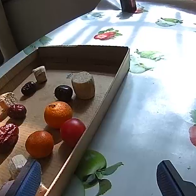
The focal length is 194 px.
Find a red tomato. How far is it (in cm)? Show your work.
Location: (73, 131)
Edges: (64, 141), (79, 119)
Apparent size = √((79 - 64)² + (141 - 119)²) = 27 px
Actual size ≈ 2.9 cm
Distance from the camera = focal length · actual size / apparent size = 194 · 2.9 / 27 = 20.8 cm
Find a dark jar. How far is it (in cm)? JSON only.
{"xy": [128, 2], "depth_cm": 59.9}
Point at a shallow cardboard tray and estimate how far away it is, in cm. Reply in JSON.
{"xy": [120, 69], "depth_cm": 26.4}
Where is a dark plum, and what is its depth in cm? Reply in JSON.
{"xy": [63, 92], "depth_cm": 27.1}
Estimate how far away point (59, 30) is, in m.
0.502
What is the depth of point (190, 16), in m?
0.526
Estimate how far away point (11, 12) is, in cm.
172.1
